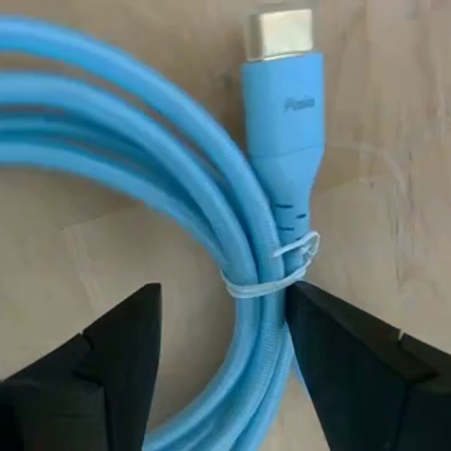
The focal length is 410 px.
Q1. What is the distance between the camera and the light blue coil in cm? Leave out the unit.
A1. 9.5

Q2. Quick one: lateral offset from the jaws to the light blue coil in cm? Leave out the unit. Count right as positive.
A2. -4.2

